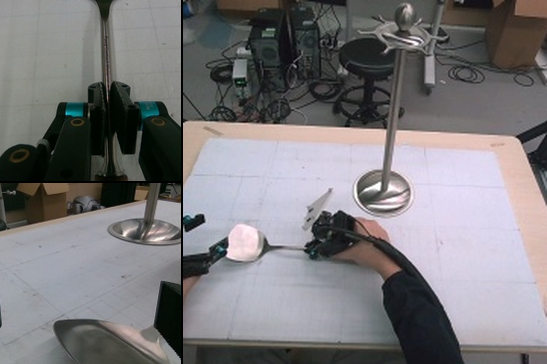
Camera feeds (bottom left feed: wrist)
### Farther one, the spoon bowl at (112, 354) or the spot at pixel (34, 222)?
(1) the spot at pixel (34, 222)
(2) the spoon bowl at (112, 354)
(1) the spot at pixel (34, 222)

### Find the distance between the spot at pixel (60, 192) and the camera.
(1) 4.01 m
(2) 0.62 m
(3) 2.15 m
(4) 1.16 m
(3) 2.15 m

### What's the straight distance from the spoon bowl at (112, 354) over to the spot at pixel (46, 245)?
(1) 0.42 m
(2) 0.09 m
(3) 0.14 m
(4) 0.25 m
(4) 0.25 m

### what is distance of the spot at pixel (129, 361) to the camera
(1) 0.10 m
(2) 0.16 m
(2) 0.16 m

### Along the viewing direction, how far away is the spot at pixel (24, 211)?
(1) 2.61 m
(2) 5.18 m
(1) 2.61 m

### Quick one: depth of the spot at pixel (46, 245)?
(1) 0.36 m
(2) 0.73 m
(1) 0.36 m

